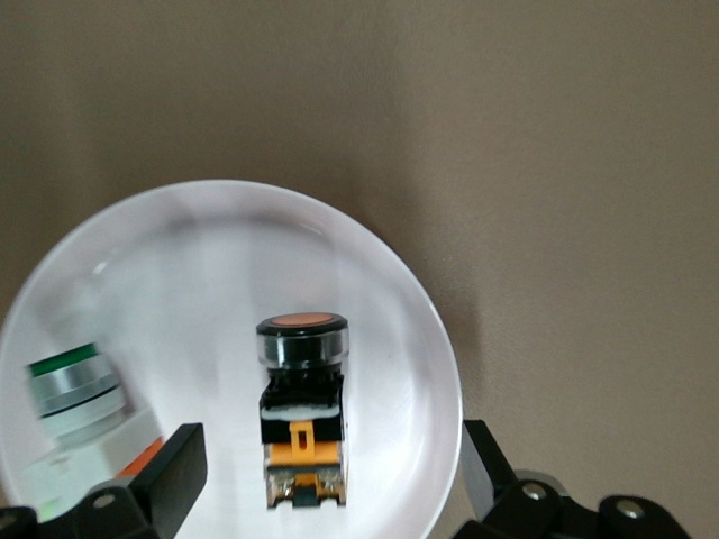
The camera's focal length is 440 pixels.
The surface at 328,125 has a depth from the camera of 182mm.
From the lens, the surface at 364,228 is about 168mm away.
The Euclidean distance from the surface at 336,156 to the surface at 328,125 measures 13mm.
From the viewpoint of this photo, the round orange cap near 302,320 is 166mm away.
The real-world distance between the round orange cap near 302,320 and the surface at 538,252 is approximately 104mm.
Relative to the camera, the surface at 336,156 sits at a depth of 183mm.
